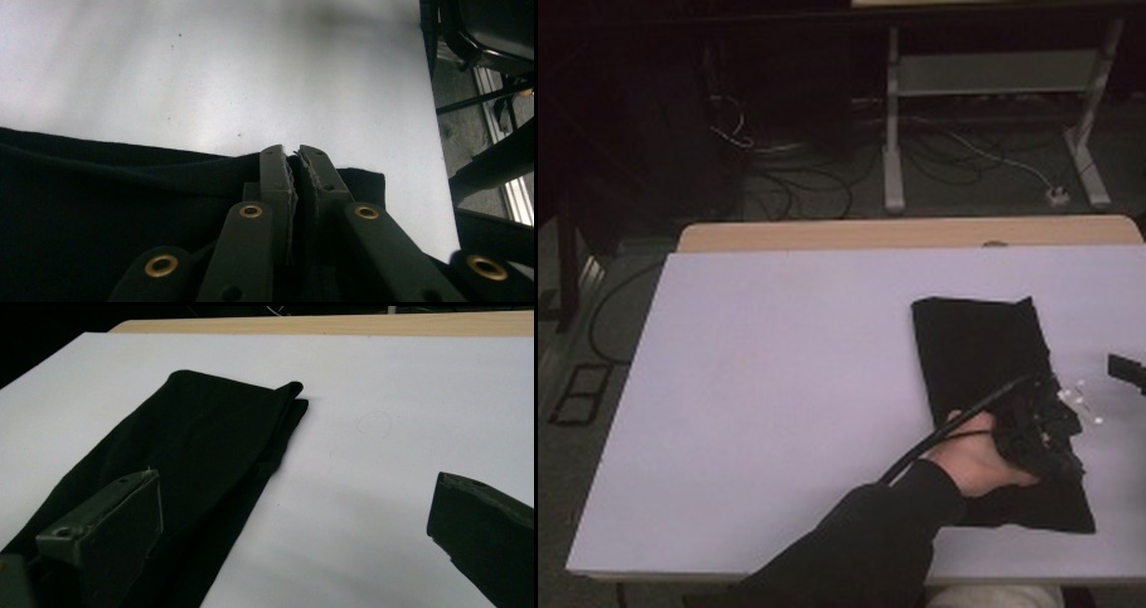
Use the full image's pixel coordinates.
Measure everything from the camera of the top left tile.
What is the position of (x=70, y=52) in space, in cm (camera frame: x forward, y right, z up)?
(15.1, -10.9, 5.5)

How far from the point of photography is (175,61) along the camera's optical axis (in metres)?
0.158

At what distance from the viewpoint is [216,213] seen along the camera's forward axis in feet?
0.358

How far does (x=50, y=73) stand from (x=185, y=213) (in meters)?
0.113

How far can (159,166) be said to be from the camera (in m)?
0.120

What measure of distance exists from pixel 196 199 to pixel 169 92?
0.071m

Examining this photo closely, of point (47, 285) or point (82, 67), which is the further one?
point (82, 67)

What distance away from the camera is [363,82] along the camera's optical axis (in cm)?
17.3

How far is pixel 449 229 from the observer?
0.143m

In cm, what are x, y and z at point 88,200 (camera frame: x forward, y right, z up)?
(12.0, -7.9, -2.2)

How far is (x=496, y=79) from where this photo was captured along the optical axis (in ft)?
3.756

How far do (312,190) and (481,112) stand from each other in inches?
53.91

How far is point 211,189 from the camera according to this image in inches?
4.42

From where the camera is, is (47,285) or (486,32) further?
(486,32)

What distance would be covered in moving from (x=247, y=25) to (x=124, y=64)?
7.9cm

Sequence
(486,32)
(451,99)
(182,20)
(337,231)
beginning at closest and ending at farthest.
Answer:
(337,231) → (182,20) → (486,32) → (451,99)

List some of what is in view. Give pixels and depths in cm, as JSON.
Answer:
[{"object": "cloth", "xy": [95, 208], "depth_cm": 12.0}]

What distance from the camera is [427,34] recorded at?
20.0cm
